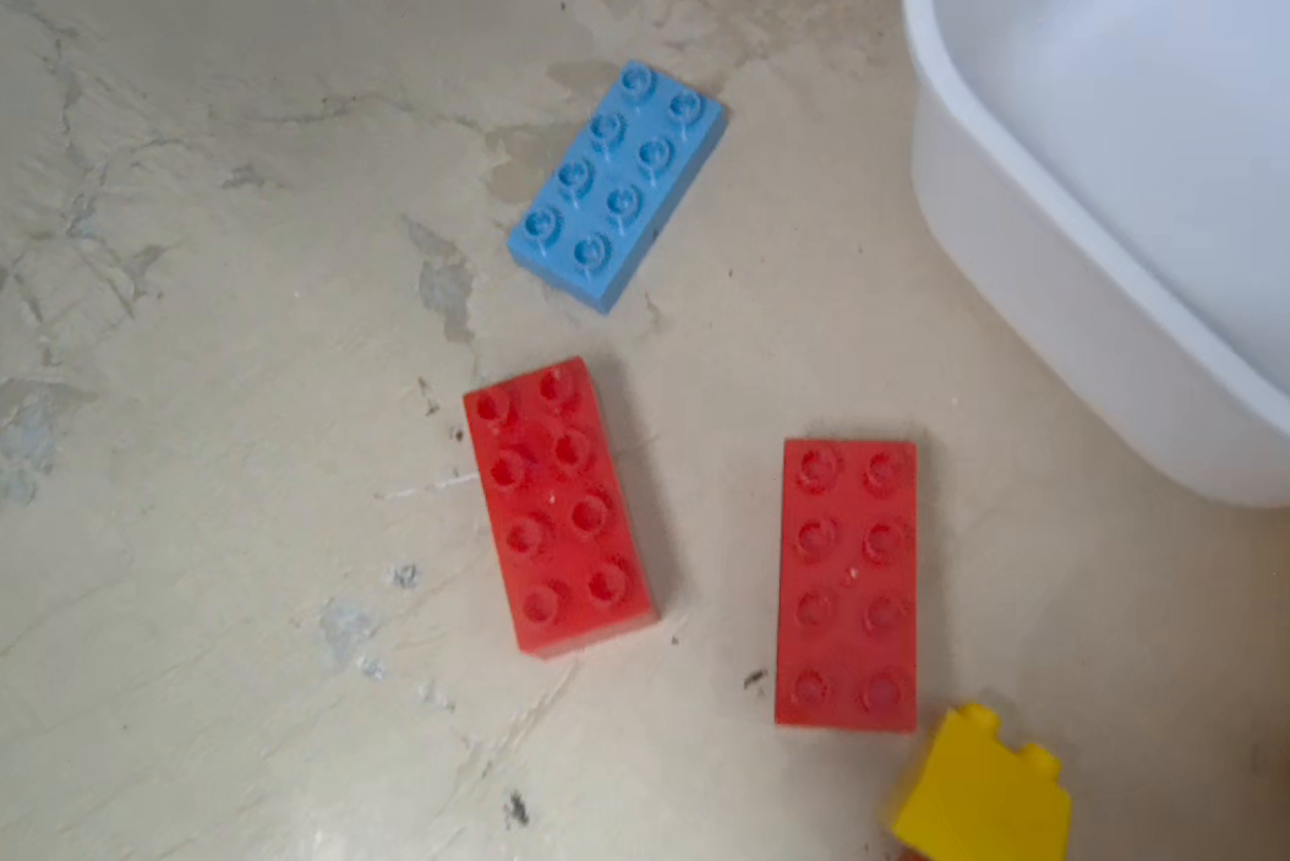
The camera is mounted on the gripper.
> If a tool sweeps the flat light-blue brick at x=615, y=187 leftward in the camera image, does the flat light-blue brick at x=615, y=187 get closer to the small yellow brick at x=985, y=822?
no
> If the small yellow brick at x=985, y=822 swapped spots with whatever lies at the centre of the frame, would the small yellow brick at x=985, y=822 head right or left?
left
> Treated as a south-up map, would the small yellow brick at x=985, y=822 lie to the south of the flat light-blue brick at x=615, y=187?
no
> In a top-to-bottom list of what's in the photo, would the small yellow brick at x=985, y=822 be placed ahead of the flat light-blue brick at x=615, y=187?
no
